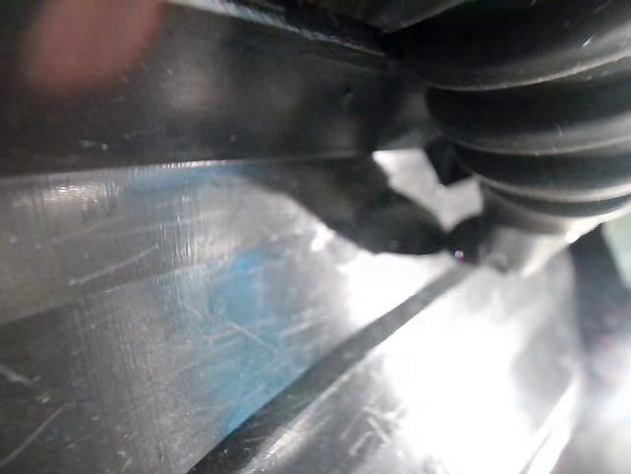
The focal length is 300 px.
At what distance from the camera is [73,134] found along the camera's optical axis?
56 millimetres

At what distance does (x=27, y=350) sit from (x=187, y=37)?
0.208 feet

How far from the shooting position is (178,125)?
65 mm

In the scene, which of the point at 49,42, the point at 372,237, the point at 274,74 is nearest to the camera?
the point at 49,42

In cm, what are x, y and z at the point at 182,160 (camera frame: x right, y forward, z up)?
(-3.1, 7.3, 1.8)

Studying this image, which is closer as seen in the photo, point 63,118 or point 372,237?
point 63,118

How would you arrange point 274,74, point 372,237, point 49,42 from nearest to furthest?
point 49,42 → point 274,74 → point 372,237

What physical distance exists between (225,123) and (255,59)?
1.6cm

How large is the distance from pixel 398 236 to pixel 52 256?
0.098 metres

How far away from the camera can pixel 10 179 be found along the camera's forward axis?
0.055 metres

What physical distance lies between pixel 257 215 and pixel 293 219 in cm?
1.1

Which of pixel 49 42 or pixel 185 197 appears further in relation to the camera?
pixel 185 197

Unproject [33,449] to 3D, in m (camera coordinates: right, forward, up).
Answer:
(-0.063, 0.065, -0.047)

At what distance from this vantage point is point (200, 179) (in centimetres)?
7.5

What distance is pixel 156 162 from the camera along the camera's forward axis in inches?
2.73

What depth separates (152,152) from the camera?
6.7 cm

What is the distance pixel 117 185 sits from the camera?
0.213 feet

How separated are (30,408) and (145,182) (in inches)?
2.06

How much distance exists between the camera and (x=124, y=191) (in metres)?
0.066

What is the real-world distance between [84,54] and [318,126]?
0.053m

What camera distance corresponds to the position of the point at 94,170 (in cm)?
6.3

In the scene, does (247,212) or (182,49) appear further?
(247,212)

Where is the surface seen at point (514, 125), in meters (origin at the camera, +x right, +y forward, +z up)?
(0.041, 0.061, 0.023)
